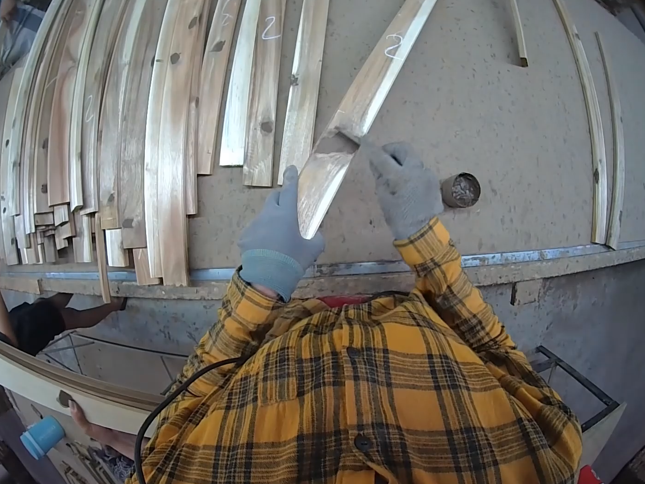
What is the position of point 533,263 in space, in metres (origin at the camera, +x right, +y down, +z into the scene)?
(0.433, 0.040, 0.459)

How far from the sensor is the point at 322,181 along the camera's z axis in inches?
13.24

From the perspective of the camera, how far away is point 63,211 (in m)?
0.378

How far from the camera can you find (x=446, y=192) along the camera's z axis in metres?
0.430

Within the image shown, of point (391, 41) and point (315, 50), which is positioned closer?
point (391, 41)

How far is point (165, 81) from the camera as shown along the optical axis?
1.323 feet

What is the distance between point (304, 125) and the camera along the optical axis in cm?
44.2

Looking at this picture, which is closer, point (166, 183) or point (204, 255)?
point (166, 183)

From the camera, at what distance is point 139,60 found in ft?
1.247

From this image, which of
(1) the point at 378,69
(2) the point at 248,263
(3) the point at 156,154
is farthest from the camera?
(3) the point at 156,154

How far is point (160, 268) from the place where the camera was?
45.1 centimetres

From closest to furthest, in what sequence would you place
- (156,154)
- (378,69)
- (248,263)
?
1. (248,263)
2. (378,69)
3. (156,154)

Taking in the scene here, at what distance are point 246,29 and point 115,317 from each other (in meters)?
1.752

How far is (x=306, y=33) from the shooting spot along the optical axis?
16.41 inches

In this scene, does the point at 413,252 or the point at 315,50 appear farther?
the point at 315,50

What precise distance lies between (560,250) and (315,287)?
53.1cm

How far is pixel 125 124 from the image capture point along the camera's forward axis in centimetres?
39.5

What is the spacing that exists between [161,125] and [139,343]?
4.895 feet

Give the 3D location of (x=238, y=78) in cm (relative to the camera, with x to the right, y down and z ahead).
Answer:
(-14.9, -30.0, 43.9)

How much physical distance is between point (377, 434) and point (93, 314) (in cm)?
165.5

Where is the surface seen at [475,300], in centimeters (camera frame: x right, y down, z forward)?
(20.1, 7.5, 32.6)

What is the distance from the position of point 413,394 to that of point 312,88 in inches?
18.12

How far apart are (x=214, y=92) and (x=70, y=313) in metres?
1.376
